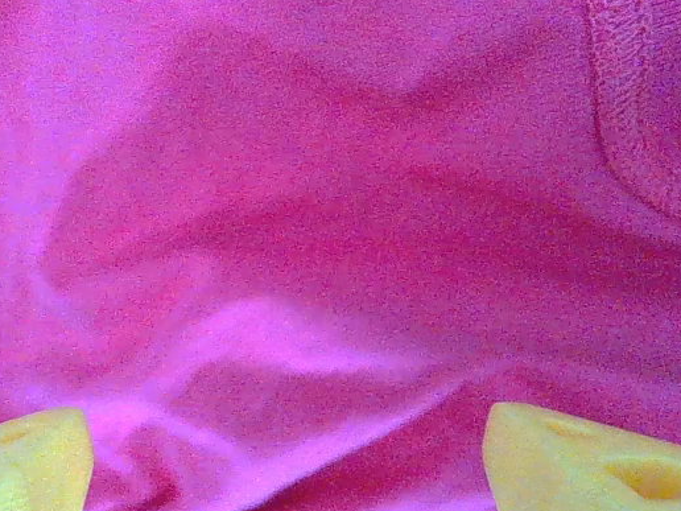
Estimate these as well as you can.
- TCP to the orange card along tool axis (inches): No orange card visible.
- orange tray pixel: No orange tray in this image.
